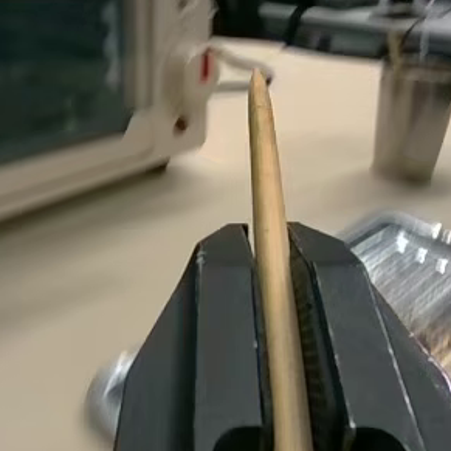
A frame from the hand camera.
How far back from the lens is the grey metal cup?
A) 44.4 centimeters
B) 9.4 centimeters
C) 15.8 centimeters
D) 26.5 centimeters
A) 44.4 centimeters
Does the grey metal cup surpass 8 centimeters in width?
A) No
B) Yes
A) No
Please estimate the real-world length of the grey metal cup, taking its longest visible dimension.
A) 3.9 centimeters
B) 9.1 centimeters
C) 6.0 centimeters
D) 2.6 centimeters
B) 9.1 centimeters
